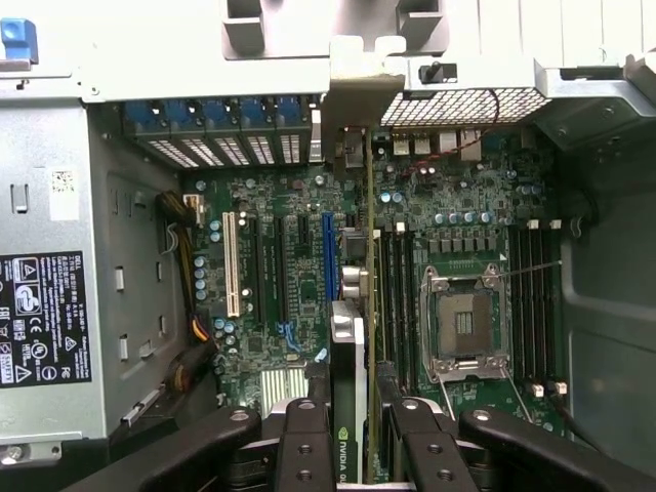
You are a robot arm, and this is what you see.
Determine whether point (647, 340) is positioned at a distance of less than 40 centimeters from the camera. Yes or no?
yes
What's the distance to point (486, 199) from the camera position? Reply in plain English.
Looks like 35.6 centimeters.
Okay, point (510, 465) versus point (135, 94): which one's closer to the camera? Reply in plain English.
That would be point (510, 465).
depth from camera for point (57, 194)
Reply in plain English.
19.4 centimeters, roughly.
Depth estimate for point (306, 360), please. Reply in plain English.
Estimated at 34.6 centimeters.
